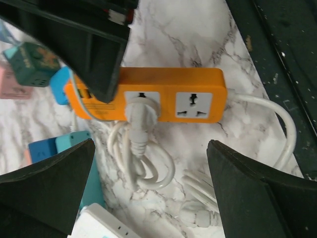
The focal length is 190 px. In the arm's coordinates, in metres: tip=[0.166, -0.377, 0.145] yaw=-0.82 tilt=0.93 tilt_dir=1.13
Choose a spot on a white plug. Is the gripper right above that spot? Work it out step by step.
White plug: at (142, 111)
Where the gripper would land: (197, 131)
Gap right in the image ≈ -0.022 m
Gap up in the image ≈ 0.026 m
Image right, in the arm's axes = (cos(yaw), sin(yaw)) = (cos(-0.82), sin(-0.82)) = (0.682, -0.731)
Image up, in the arm's axes = (-sin(yaw), cos(yaw)) = (0.731, 0.682)
Move = gap right · image right + gap up · image up = -0.022 · (0.682, -0.731) + 0.026 · (0.731, 0.682) = (0.004, 0.034) m
Goal = tip + move = (0.166, -0.377) + (0.004, 0.034) = (0.170, -0.343) m
Distance to move = √(0.004² + 0.034²) = 0.034 m
Lined up (within 0.02 m)? 0.034 ≥ 0.02, so no
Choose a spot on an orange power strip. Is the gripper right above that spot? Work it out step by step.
Orange power strip: at (168, 94)
Where the gripper would land: (197, 131)
Gap right in the image ≈ -0.002 m
Gap up in the image ≈ 0.042 m
Image right, in the arm's axes = (cos(yaw), sin(yaw)) = (cos(-0.82), sin(-0.82)) = (0.682, -0.731)
Image up, in the arm's axes = (-sin(yaw), cos(yaw)) = (0.731, 0.682)
Move = gap right · image right + gap up · image up = -0.002 · (0.682, -0.731) + 0.042 · (0.731, 0.682) = (0.029, 0.030) m
Goal = tip + move = (0.166, -0.377) + (0.029, 0.030) = (0.195, -0.347) m
Distance to move = √(0.029² + 0.030²) = 0.042 m
Lined up (within 0.02 m)? 0.042 ≥ 0.02, so no
